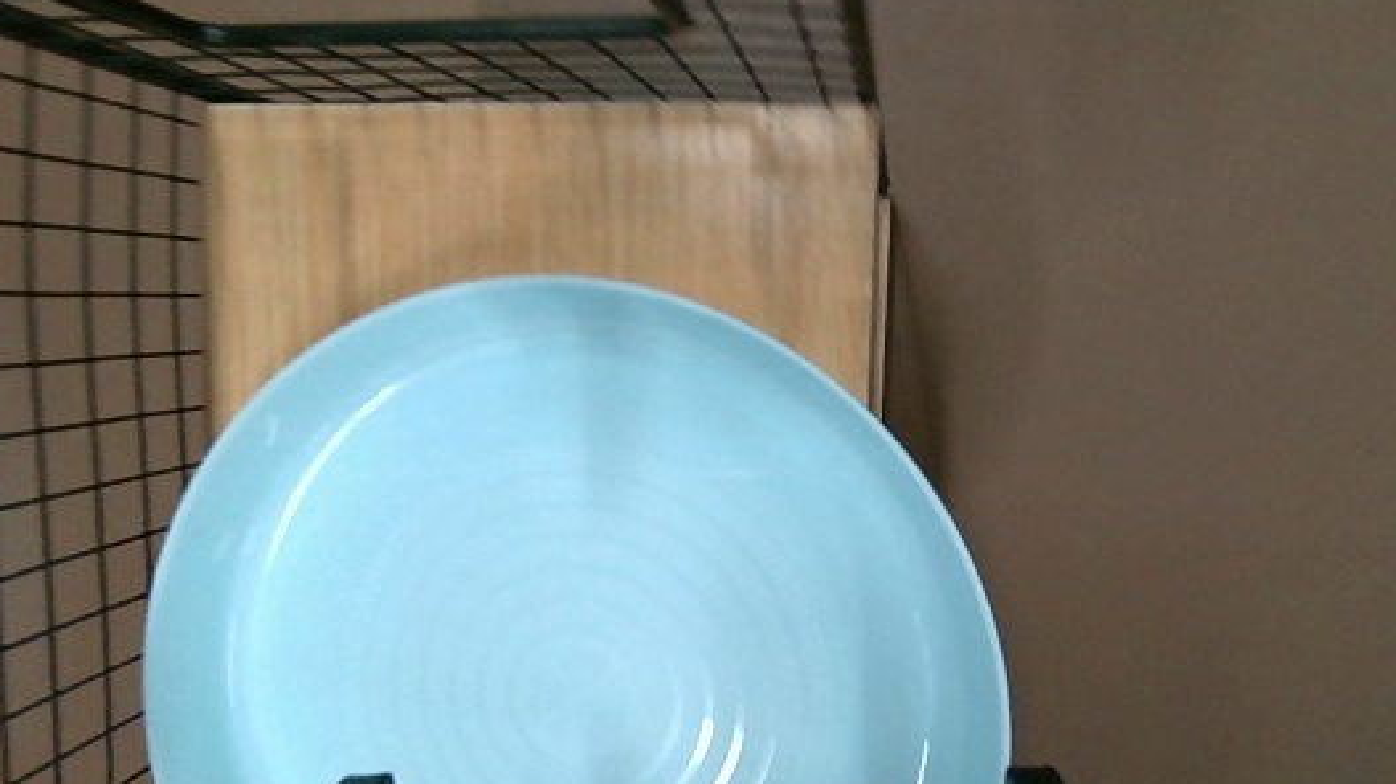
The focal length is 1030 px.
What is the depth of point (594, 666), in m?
0.216
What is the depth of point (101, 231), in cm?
38.6
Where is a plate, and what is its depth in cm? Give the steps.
Position in the image: (554, 554)
Opposite edges: (147, 662), (999, 662)
Span in pixels = 999 − 147 = 852 px
Actual span ≈ 17.5 cm
Distance = focal length × actual span / span in pixels = 1030 × 17.5 / 852 = 21.2 cm
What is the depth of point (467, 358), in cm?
21.2
